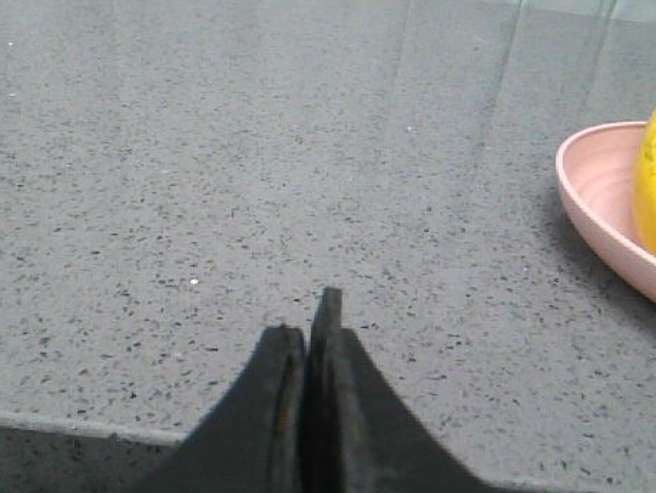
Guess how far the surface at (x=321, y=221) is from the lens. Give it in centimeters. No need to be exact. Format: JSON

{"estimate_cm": 29}

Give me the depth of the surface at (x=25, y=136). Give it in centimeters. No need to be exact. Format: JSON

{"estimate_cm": 33}

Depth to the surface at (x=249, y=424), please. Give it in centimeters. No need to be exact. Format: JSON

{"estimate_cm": 8}

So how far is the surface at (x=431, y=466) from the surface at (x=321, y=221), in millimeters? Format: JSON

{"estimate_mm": 219}

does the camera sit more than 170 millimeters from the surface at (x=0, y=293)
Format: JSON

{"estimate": true}

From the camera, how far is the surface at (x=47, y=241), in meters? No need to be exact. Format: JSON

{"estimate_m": 0.26}

